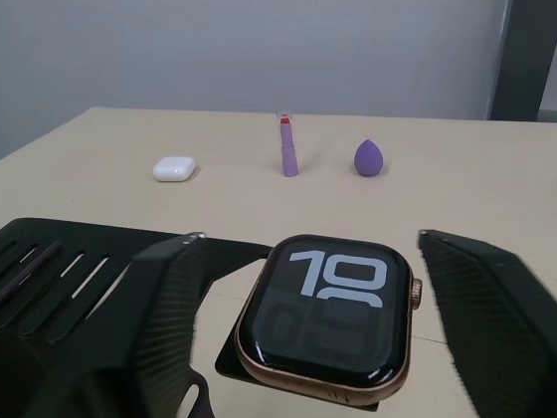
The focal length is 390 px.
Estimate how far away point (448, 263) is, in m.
0.095
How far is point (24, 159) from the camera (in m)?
0.633
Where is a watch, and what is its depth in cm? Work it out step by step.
Pixel: (324, 326)
Edge pixels: (246, 304), (410, 332)
Size in pixels = √((410 − 246)² + (332 − 304)²) = 166 px
Actual size ≈ 3.8 cm
Distance = focal length × actual size ÷ size in pixels = 390 × 3.8 ÷ 166 = 8.9 cm
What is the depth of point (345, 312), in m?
0.091
